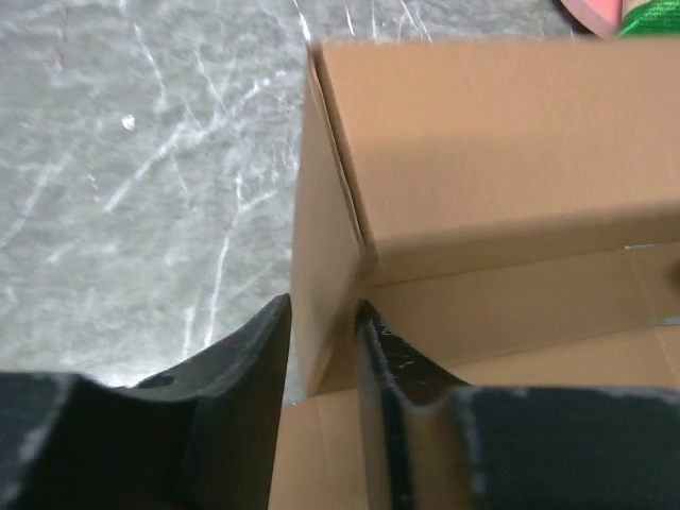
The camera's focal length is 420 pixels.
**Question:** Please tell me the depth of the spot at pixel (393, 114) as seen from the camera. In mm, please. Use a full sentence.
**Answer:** Along the camera's viewing axis, the spot at pixel (393, 114) is 97 millimeters out.

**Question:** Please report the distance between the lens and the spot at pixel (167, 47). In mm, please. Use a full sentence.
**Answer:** The camera is separated from the spot at pixel (167, 47) by 315 millimeters.

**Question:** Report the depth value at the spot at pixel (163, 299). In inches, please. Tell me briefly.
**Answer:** The depth of the spot at pixel (163, 299) is 10 inches.

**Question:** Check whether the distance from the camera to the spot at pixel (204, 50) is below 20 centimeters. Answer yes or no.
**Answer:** No.

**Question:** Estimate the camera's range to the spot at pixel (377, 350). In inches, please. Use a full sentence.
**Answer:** The distance between the lens and the spot at pixel (377, 350) is 4 inches.

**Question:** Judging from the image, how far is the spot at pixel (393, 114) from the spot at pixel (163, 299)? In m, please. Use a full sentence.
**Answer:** A straight line from the spot at pixel (393, 114) to the spot at pixel (163, 299) would be 0.20 meters long.

